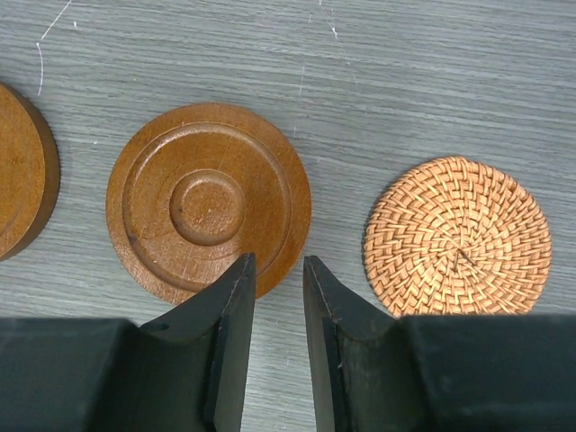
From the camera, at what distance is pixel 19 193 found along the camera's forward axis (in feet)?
0.618

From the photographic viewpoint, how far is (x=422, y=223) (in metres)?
0.186

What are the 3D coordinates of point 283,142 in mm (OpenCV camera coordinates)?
(0, -40, 183)

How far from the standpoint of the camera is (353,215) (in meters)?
0.194

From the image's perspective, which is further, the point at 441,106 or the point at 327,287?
the point at 441,106

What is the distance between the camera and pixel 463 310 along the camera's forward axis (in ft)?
0.616

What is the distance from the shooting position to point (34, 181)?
186mm

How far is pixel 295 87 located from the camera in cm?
19.3

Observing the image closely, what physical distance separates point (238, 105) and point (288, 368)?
0.487 ft

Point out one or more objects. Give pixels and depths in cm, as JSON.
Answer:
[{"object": "wooden coaster", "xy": [209, 202], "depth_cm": 19.0}]

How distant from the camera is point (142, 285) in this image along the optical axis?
18.8cm

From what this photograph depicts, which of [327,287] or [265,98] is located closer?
[327,287]

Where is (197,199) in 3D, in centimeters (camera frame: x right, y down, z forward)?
(-4.6, -1.1, 19.1)

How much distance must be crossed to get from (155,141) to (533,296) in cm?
21.7

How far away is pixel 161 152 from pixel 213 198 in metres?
0.036

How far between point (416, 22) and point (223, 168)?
131 millimetres

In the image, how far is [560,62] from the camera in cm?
18.8
